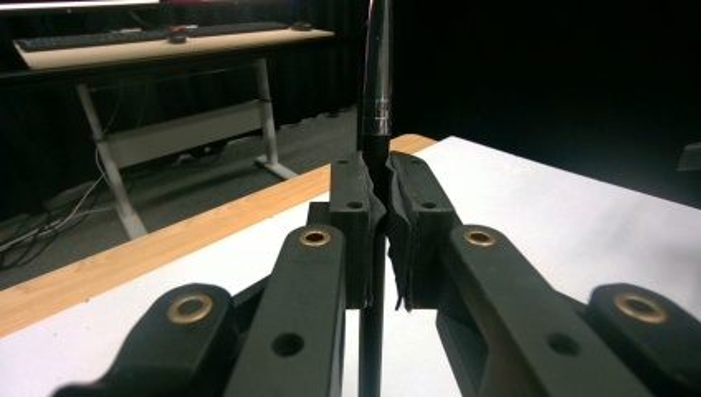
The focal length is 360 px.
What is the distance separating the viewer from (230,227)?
0.460m

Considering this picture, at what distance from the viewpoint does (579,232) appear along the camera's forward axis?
1.384 ft

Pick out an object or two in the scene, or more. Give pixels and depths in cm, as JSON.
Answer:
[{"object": "pen", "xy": [376, 100], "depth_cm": 9.1}]

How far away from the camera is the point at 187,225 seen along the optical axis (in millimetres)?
465

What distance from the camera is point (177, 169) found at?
214.0 centimetres

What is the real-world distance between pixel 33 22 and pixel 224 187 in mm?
991

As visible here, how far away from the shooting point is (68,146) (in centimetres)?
170.8

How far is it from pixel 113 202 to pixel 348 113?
183.8 centimetres

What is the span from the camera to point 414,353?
0.281m

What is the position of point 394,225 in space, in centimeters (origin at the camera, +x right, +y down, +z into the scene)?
(1.2, 0.7, 9.1)

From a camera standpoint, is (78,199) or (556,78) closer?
(556,78)

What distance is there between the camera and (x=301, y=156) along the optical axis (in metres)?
2.263

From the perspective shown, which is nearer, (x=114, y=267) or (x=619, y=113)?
(x=114, y=267)

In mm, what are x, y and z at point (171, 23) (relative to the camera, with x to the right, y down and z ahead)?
(-823, -806, 1646)

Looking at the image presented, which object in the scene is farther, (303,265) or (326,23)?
(326,23)

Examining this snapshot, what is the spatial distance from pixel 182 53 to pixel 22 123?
105.5cm

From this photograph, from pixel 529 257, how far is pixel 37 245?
6.398 feet

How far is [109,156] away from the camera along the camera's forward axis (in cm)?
147.3
